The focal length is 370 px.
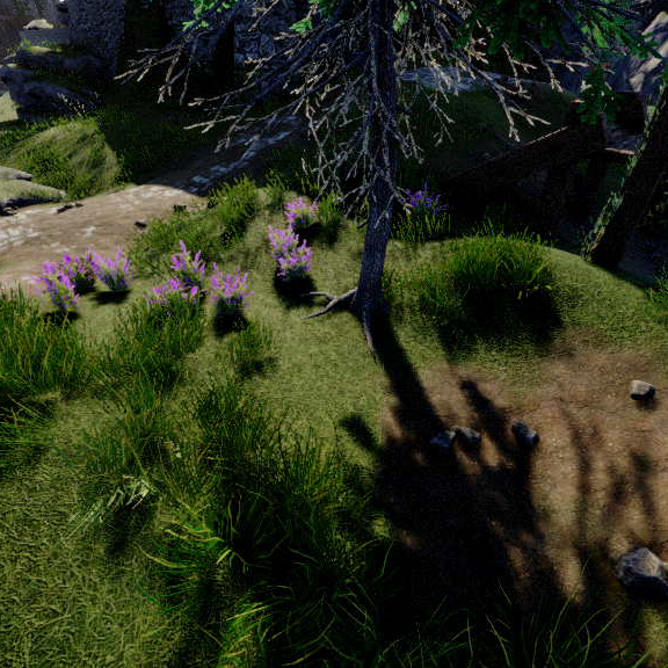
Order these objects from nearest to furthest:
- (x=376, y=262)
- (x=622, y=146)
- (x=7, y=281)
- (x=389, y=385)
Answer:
(x=389, y=385) < (x=376, y=262) < (x=622, y=146) < (x=7, y=281)

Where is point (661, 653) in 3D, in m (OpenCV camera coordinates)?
(1.87, 1.82, 2.05)

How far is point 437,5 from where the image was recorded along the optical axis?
5.63 ft

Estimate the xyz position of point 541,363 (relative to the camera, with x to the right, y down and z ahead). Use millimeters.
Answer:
(2317, 330, 4068)

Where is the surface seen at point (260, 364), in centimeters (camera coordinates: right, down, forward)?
(-87, 36, 442)

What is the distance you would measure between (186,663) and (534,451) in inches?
122

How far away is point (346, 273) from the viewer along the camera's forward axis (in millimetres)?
6023

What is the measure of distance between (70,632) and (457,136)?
11.4 metres

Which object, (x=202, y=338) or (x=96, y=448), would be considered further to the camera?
(x=202, y=338)

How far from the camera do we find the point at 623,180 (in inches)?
185

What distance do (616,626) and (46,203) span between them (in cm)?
1496

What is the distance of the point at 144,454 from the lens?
2.98 meters

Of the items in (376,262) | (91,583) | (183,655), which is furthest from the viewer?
(376,262)

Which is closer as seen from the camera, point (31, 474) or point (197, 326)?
point (31, 474)

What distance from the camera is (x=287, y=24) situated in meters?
13.8

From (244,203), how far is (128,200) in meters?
4.39

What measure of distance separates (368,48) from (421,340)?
3.03 m

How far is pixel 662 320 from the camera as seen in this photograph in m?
3.93

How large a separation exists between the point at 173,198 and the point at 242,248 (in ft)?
15.0

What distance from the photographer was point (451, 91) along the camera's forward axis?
11.7 metres

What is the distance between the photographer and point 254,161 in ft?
34.9

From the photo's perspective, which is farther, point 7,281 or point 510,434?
point 7,281

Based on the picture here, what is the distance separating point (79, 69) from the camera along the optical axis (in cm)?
2317
